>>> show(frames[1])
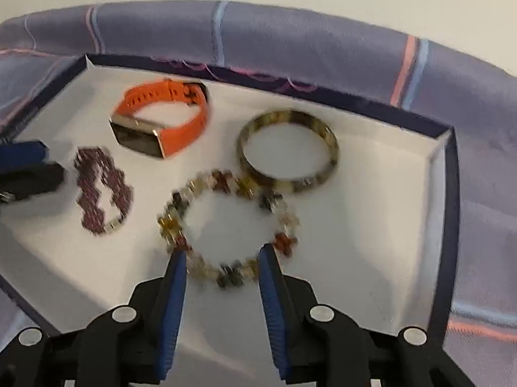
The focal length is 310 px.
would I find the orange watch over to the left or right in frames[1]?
left
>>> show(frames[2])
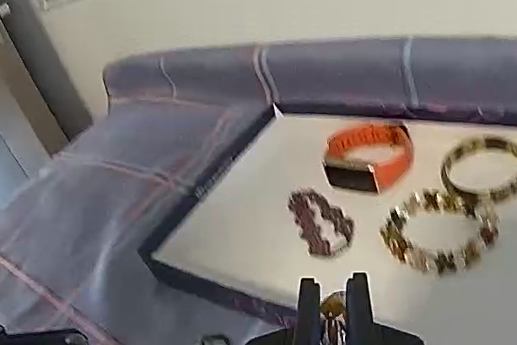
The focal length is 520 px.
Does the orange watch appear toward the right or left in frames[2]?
right
